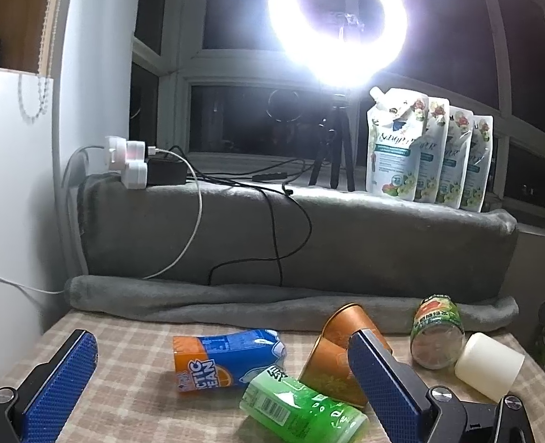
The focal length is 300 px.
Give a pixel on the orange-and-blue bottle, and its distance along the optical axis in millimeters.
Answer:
(224, 359), 280 millimeters

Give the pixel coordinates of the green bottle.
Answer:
(302, 412)

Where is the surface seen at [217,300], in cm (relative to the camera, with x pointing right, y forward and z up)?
(-8.1, 42.5, -11.7)

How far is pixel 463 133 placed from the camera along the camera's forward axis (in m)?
0.531

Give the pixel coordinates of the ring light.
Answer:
(338, 18)

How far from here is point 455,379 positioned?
0.324m

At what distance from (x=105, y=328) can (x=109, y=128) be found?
0.448 m

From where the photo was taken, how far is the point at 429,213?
44.7 cm

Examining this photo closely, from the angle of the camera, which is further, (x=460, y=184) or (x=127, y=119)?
(x=127, y=119)

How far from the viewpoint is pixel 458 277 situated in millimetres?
472

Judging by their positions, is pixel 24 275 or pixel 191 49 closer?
pixel 24 275

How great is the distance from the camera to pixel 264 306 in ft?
1.390

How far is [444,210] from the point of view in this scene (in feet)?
1.512

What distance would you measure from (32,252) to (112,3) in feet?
1.856

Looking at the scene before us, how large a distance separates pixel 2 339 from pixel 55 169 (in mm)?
295

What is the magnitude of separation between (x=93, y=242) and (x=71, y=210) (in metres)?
0.066

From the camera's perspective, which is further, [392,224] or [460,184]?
[460,184]

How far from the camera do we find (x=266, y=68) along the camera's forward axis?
1055 millimetres

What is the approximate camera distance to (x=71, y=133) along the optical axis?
43.0 centimetres

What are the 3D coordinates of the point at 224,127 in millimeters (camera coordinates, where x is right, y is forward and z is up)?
(-186, 1167, 385)

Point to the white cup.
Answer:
(488, 371)
